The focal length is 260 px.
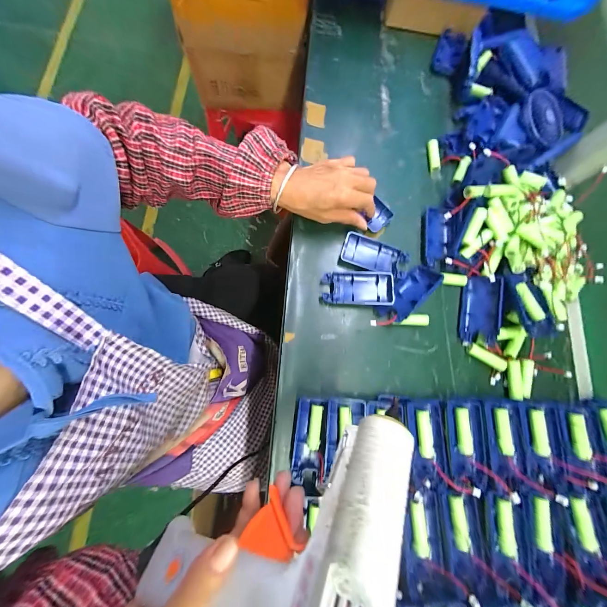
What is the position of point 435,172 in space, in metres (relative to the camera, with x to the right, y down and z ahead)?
(0.206, -0.205, 0.400)

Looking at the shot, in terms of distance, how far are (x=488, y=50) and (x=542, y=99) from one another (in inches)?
5.39

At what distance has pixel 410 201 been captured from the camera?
0.39m

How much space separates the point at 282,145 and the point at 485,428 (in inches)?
16.77

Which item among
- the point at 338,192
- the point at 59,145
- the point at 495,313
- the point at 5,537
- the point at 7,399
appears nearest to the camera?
the point at 5,537

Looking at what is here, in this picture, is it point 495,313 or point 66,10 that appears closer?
point 495,313

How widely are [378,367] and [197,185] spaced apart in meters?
0.33

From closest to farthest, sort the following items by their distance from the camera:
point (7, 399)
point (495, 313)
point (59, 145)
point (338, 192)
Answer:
point (7, 399) < point (59, 145) < point (338, 192) < point (495, 313)

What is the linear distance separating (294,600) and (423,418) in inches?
8.84

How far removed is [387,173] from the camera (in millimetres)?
404

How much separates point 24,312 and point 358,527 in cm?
25.8

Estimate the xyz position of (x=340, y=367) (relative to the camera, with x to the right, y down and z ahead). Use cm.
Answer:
(4.9, 8.5, 34.1)

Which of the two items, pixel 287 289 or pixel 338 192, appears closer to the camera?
pixel 338 192

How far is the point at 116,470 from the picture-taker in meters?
0.25

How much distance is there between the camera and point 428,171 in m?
0.41

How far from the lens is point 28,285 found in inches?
7.13

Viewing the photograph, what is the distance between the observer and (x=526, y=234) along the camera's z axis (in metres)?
0.33

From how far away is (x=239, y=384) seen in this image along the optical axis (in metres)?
0.53

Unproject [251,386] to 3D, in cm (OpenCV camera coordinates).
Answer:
(-11.2, 17.8, 55.2)

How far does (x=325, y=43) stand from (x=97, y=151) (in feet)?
1.43

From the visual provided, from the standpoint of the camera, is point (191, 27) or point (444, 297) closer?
point (444, 297)

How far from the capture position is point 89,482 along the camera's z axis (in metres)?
0.22

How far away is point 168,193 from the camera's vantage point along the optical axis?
0.33m
